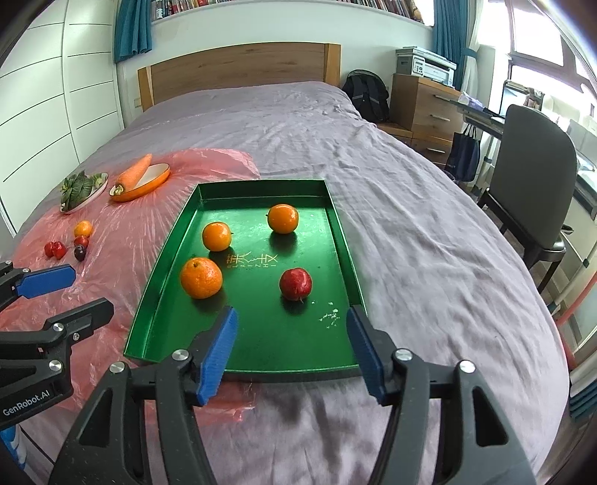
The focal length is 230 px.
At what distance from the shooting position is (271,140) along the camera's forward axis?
0.623 m

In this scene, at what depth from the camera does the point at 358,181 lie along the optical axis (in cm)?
42.5

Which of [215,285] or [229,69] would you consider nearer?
[215,285]

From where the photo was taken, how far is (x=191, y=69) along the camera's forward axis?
118.5 centimetres

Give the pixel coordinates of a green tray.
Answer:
(345, 239)

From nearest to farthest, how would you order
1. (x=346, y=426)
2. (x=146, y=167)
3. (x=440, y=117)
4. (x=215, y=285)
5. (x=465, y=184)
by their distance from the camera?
(x=346, y=426)
(x=215, y=285)
(x=146, y=167)
(x=440, y=117)
(x=465, y=184)

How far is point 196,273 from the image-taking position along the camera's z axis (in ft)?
0.704

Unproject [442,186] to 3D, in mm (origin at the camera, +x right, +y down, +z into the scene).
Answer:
(338, -143, 419)

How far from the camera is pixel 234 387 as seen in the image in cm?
16.8

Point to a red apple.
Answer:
(296, 284)

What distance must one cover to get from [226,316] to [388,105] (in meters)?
1.953

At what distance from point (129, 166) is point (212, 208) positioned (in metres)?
0.439

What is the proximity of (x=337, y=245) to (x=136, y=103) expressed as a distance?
2117 mm

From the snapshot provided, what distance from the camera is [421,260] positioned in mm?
262

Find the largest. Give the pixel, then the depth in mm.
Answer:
(200,278), 215 mm

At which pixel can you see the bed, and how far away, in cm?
[410,224], 31.1 cm

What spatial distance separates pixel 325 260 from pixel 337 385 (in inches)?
5.92

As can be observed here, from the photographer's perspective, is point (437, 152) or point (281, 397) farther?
point (437, 152)

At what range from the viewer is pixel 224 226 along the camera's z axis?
274 mm

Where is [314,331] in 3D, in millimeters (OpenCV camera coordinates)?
(22, 78, 211)

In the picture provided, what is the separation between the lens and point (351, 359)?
0.190m
